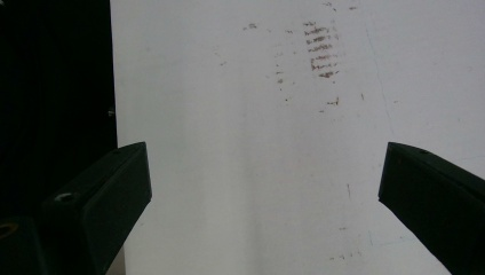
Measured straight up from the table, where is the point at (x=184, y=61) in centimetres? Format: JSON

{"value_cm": 0.0}

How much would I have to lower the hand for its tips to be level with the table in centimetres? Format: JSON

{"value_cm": 15.6}

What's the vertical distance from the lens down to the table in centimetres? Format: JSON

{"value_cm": 26.7}

